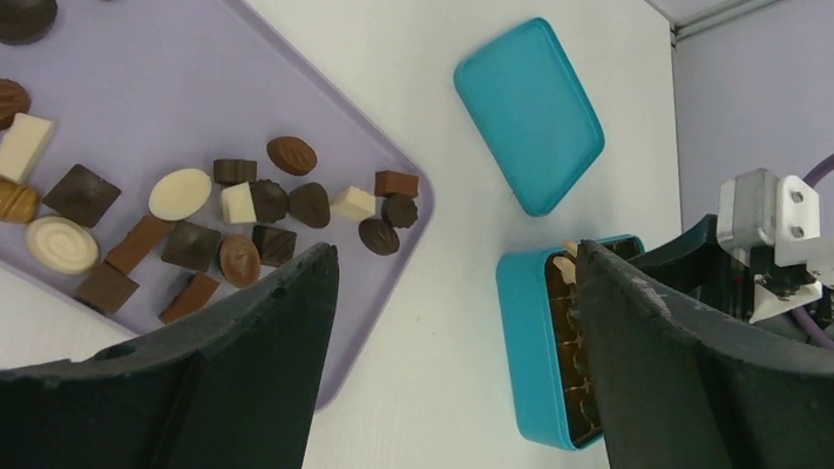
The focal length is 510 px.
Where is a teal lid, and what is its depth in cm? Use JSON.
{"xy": [517, 85], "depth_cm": 56.4}
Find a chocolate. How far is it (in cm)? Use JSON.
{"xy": [82, 196], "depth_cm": 27.5}
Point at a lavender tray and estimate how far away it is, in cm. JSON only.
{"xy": [165, 79], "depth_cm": 32.8}
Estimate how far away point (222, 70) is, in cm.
35.4
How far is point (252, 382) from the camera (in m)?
0.087
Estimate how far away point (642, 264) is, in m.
0.343
